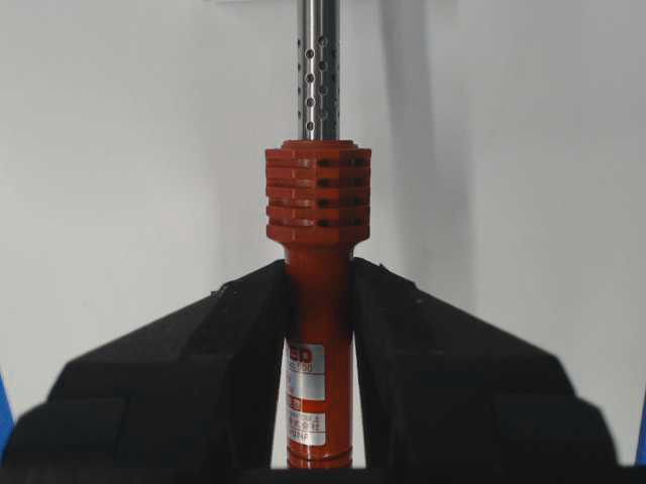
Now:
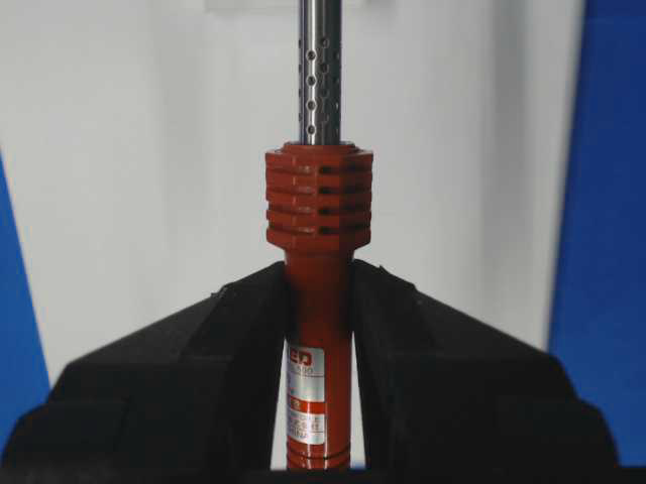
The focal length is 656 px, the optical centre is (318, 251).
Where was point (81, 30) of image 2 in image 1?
[40, 20]
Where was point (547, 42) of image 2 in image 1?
out of view
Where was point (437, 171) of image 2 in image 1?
[511, 201]
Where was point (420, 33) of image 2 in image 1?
[494, 18]
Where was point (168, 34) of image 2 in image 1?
[155, 24]
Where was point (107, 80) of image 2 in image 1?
[77, 85]
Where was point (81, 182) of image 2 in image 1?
[49, 216]
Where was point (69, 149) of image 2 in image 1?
[32, 175]
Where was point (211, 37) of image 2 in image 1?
[212, 27]
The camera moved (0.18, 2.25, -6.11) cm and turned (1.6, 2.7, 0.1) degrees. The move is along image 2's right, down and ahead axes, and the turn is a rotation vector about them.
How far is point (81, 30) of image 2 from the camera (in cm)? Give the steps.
Match in image 1: (40, 20)
Lens distortion: small
Corrected for the turn = (40, 20) rotated by (-1.6, -2.7, -0.1) degrees = (5, 36)
Shift in x = 5 - 81 = -76 px
Pixels from centre = 5 - 318 = -313 px
Depth = (focal length × move right - pixels from centre × move ahead) / shift = (656 × 0.18 - (-313) × (-6.11)) / (-76) = (118.08 - 1912.43) / (-76) = -1794.35 / (-76) = 23.6 cm
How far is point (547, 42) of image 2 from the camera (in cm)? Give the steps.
Match in image 1: out of view, so can't triangulate
Depth by eye ≈ 25.2 cm
